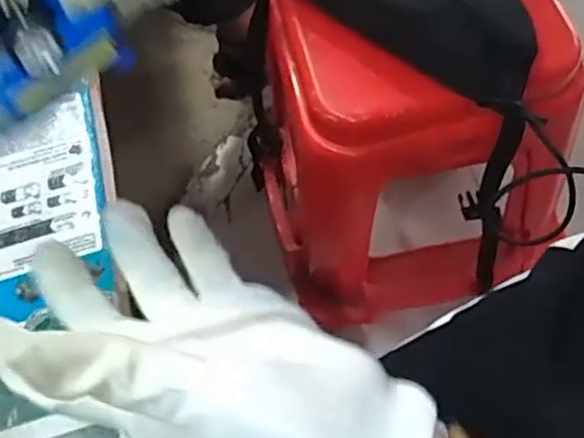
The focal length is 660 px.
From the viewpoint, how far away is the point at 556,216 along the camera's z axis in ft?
2.861

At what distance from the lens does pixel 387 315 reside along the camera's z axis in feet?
3.104

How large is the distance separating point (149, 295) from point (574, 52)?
0.548 meters

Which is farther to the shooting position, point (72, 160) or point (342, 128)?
point (342, 128)

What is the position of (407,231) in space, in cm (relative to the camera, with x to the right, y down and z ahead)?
(19.7, 1.7, 111.5)

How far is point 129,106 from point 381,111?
637mm

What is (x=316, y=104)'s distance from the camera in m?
0.635

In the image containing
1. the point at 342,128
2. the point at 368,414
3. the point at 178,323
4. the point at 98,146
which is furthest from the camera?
the point at 342,128

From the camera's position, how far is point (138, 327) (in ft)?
0.928

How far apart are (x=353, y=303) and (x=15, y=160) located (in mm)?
636

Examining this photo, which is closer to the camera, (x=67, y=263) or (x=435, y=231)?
(x=67, y=263)

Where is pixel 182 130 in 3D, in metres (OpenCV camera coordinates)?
(-0.198, -0.164, 1.194)

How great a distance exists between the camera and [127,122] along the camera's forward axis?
1.130 meters

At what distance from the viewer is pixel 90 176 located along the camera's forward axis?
37.8 cm

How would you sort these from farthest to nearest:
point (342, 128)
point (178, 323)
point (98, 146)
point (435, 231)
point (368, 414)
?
point (435, 231), point (342, 128), point (98, 146), point (178, 323), point (368, 414)

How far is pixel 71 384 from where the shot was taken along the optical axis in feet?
0.647

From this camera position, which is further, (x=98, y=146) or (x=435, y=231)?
(x=435, y=231)

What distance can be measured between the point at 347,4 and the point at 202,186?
618 mm

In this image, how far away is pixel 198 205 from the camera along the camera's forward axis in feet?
3.827

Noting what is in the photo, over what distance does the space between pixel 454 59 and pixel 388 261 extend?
1.316 feet

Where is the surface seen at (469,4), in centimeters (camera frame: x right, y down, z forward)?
(16.0, -19.3, 56.6)

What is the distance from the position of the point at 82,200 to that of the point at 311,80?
12.95 inches

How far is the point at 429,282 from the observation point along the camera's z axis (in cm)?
92.1
